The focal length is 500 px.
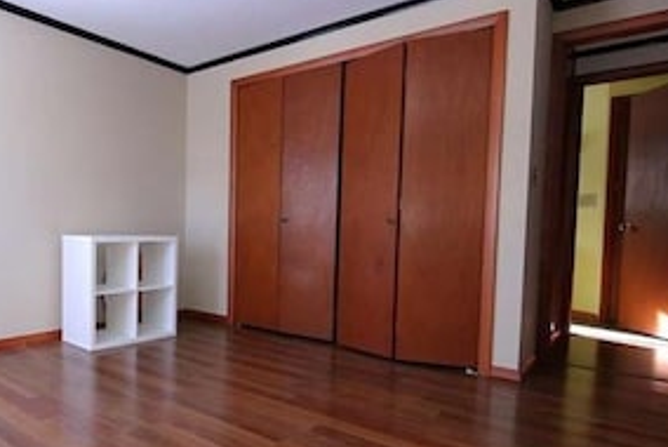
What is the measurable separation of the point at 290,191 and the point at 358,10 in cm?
128

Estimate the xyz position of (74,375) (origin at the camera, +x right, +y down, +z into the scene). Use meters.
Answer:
(-1.43, 0.85, 2.40)

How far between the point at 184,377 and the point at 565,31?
126 inches

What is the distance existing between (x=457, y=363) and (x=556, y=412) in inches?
26.1

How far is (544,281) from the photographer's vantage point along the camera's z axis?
3956 mm

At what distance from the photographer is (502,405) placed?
8.90 ft

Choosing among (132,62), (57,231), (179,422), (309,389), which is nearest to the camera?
(179,422)

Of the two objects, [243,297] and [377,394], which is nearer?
[377,394]

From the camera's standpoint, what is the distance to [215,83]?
4278mm

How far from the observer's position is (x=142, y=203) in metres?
3.90

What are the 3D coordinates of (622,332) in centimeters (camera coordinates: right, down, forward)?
(222, 97, 510)

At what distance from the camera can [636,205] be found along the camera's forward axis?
5.36 meters

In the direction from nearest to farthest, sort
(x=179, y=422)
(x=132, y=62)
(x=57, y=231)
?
(x=179, y=422) < (x=57, y=231) < (x=132, y=62)

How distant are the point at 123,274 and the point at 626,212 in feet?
14.6

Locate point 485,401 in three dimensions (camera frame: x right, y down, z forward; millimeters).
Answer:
(669, 896, 2755)

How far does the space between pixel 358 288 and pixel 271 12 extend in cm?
194

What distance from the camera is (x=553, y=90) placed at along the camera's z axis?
385cm

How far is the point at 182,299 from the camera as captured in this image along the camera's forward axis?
4.40m

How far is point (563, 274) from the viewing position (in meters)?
4.55

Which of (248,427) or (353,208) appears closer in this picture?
(248,427)

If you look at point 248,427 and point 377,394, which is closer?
point 248,427

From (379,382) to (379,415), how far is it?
1.73 ft

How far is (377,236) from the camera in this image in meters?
3.53
